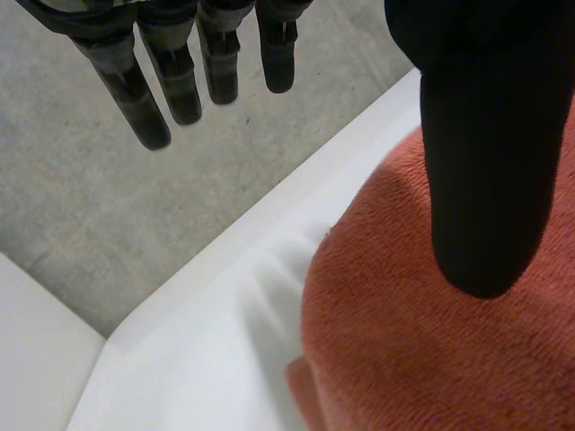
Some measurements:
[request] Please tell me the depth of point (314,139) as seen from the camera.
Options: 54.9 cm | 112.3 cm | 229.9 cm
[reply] 54.9 cm
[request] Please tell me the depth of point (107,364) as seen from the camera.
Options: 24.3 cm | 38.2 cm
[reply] 38.2 cm
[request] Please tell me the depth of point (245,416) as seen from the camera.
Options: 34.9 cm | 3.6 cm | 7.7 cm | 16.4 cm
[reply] 16.4 cm
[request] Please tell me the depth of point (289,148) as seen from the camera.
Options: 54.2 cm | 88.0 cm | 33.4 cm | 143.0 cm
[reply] 54.2 cm
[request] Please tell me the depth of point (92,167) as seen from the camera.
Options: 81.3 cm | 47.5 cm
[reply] 47.5 cm
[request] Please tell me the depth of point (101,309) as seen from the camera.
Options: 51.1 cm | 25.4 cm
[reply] 51.1 cm
